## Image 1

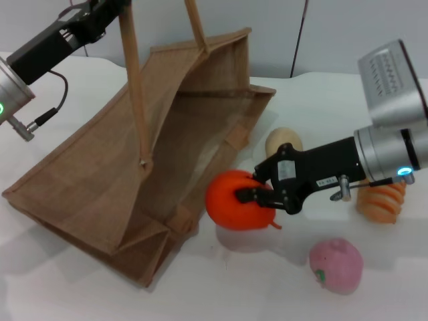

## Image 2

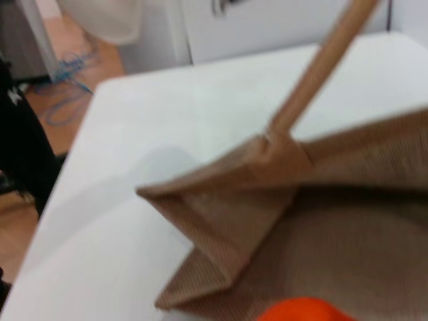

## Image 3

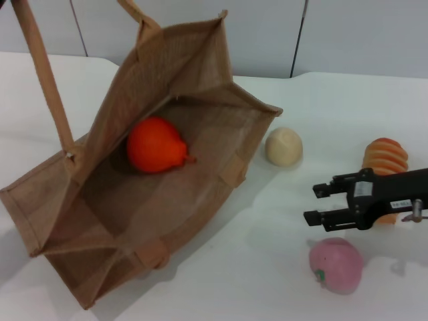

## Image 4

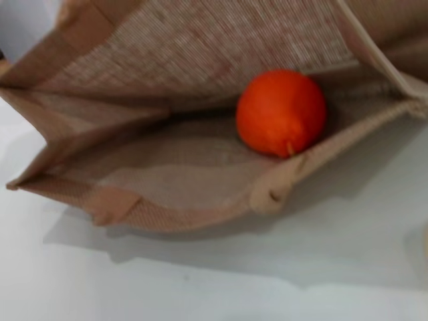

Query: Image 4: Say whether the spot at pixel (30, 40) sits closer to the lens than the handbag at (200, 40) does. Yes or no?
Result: no
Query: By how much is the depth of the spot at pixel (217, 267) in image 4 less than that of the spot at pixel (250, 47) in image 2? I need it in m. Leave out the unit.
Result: 0.493
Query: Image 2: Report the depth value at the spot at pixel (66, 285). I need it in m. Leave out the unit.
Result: 0.364
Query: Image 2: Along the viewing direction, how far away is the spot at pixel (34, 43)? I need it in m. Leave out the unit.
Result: 2.816
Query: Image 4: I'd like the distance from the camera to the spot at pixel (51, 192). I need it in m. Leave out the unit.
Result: 0.359
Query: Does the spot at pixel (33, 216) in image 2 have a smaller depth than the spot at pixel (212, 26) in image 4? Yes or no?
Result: no
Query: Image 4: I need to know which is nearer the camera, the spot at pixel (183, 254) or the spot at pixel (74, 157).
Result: spot at pixel (183, 254)
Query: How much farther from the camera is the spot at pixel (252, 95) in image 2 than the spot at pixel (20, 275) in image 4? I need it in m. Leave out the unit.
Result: 0.285
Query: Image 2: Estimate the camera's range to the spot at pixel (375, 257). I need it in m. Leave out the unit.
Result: 0.324
